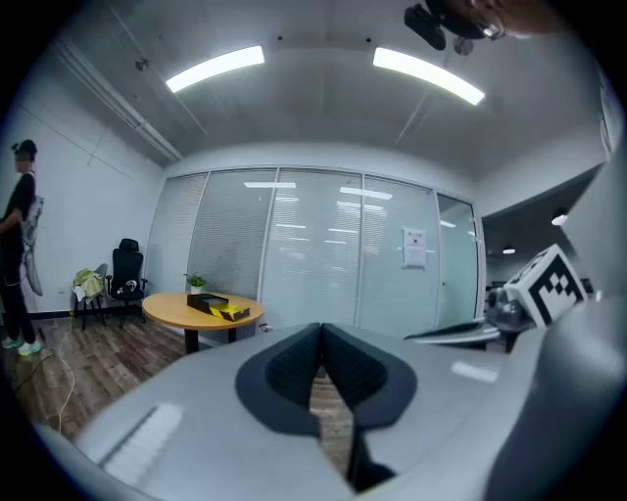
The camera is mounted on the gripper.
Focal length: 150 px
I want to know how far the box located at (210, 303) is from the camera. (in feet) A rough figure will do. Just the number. 3
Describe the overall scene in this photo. A wide fisheye view shows an office-like room with a wood-look floor, glass partitions with blinds and bright ceiling lights. A table holding a plant and a black and yellow box stands near the glass, with chairs to its left and a person in dark clothes at the far left. The dark jaws of a gripper are in the foreground.
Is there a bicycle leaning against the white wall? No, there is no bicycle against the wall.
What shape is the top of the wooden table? Round
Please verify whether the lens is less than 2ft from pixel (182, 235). no
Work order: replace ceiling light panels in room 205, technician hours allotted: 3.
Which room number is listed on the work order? Room 205
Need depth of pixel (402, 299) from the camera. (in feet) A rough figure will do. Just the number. 5
